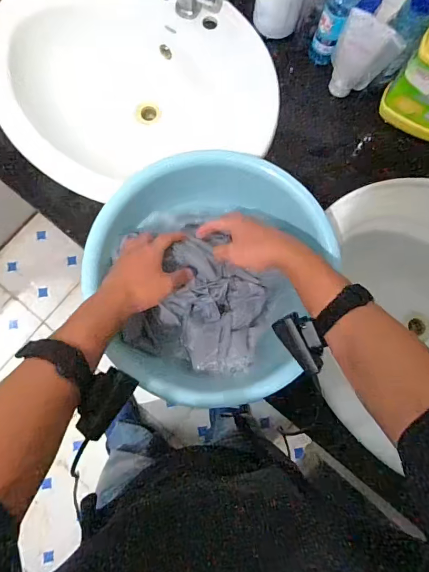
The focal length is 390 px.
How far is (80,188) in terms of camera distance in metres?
0.66

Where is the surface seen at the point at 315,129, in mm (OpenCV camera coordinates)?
(206, -321, 788)

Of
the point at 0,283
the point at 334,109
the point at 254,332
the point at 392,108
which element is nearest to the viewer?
the point at 254,332

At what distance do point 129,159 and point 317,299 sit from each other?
0.58 meters

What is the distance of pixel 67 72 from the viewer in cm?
74.0

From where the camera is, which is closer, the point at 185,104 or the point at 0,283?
the point at 185,104

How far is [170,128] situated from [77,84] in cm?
20.3

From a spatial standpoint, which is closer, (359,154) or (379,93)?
(379,93)

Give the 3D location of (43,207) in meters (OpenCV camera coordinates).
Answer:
(-0.297, -0.137, 0.669)

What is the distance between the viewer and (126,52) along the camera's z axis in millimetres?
754

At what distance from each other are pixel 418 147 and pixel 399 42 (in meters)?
0.20

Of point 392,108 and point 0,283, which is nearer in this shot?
point 392,108

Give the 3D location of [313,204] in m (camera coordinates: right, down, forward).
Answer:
(0.136, -0.111, 0.528)

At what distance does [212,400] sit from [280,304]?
0.17m

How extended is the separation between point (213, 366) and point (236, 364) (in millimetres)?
31

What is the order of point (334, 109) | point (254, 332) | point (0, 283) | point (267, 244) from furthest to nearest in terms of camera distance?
point (0, 283), point (334, 109), point (254, 332), point (267, 244)

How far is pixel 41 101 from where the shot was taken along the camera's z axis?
74.2 centimetres

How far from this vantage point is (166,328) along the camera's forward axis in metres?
0.56

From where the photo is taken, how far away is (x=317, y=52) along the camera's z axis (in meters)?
0.68

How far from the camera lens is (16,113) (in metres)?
0.66

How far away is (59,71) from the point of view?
2.408 feet

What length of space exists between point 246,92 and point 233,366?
56.2 centimetres

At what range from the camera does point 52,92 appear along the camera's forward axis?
0.75 metres
